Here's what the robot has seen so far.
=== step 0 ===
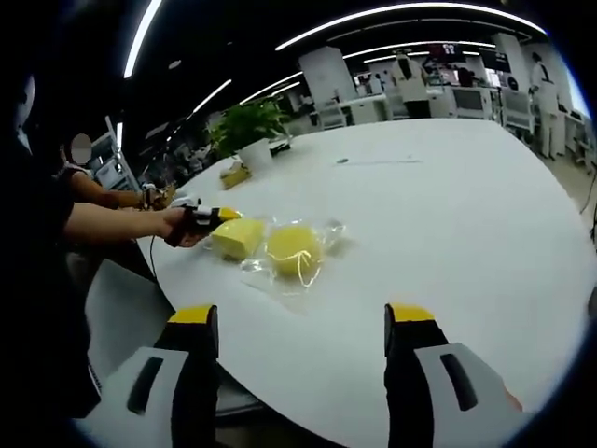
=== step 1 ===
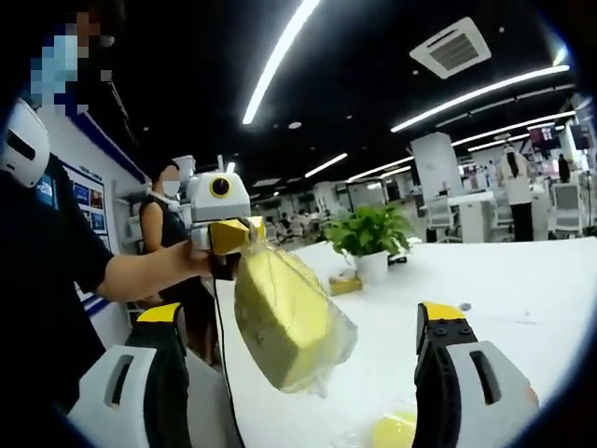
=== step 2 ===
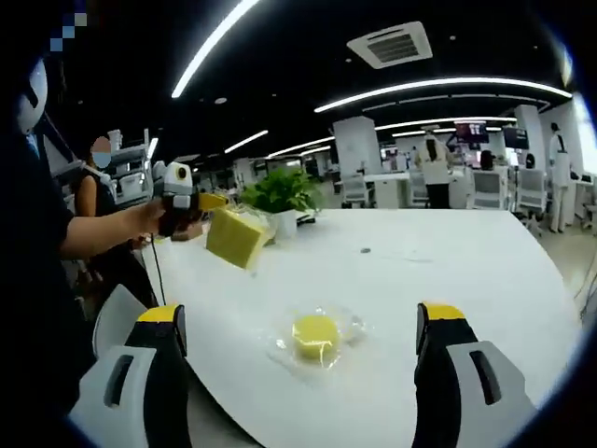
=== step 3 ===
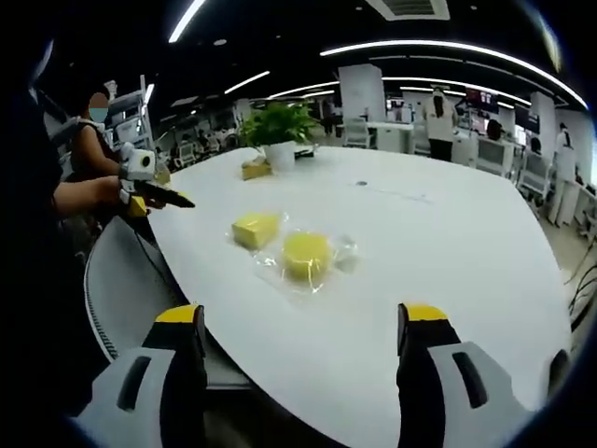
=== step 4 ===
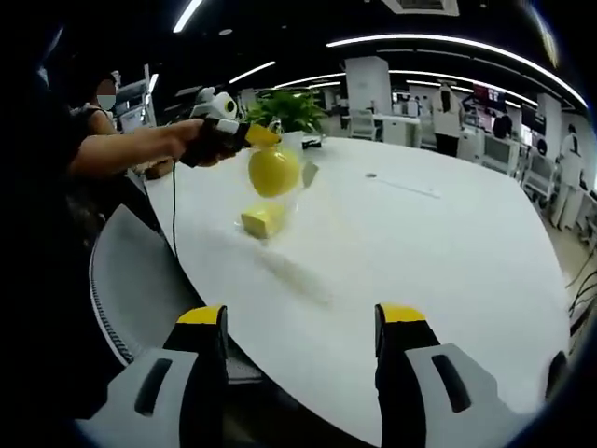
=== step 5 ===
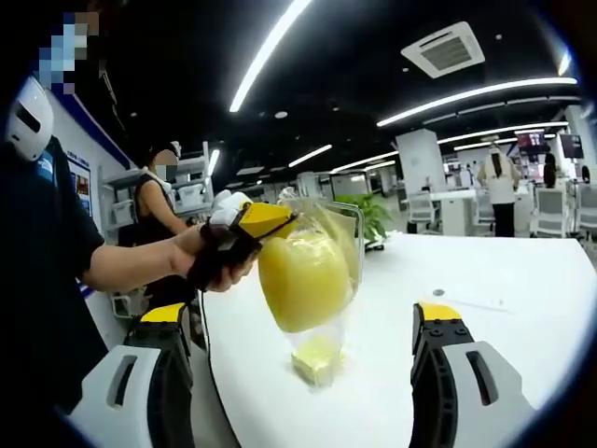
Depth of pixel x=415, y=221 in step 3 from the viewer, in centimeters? 41
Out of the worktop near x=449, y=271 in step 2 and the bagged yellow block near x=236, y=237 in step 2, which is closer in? bagged yellow block
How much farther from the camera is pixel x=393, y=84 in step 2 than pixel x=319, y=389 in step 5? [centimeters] 262
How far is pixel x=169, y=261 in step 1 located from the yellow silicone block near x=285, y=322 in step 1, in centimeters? 26
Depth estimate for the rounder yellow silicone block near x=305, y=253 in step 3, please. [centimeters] 31
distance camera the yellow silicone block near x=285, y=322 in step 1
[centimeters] 8
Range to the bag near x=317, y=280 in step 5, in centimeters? 12
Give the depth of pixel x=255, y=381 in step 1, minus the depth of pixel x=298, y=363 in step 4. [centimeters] 14
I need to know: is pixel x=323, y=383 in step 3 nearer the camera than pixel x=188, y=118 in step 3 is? Yes
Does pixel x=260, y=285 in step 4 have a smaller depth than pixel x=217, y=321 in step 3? No
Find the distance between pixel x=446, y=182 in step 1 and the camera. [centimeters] 407
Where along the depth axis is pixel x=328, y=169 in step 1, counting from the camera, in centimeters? 544
